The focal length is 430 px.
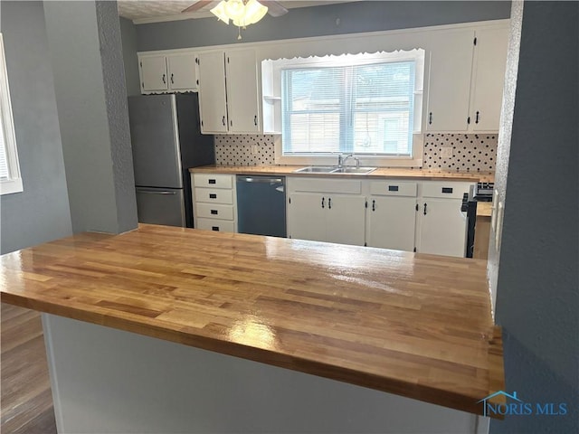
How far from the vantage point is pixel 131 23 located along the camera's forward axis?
486 cm

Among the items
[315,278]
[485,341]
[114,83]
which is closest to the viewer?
[485,341]

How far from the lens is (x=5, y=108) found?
139 inches

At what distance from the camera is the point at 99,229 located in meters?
1.83

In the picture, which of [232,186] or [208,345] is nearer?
[208,345]

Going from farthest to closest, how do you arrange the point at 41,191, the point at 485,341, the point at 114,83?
1. the point at 41,191
2. the point at 114,83
3. the point at 485,341

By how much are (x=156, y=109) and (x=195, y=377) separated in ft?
11.9

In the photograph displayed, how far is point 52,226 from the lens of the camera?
3.99 meters

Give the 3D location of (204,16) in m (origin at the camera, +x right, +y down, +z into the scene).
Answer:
(-0.92, -2.15, 4.58)

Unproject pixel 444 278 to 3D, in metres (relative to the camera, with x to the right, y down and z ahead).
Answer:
(0.46, 0.18, 1.25)

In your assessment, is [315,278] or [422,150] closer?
[315,278]

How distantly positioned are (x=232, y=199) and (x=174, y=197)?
64 centimetres

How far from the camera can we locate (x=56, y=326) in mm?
1481

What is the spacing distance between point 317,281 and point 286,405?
1.13 ft

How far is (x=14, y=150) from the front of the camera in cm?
361

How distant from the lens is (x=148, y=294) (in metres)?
1.19

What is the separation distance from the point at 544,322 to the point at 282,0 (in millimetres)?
3997

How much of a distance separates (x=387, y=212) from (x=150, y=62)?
10.2 feet

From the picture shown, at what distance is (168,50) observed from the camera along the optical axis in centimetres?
472

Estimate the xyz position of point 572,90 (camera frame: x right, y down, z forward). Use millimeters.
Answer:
(551, -246, 833)

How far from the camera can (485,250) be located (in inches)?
83.6

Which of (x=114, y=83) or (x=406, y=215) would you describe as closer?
(x=114, y=83)

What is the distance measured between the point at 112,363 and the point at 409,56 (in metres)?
3.77
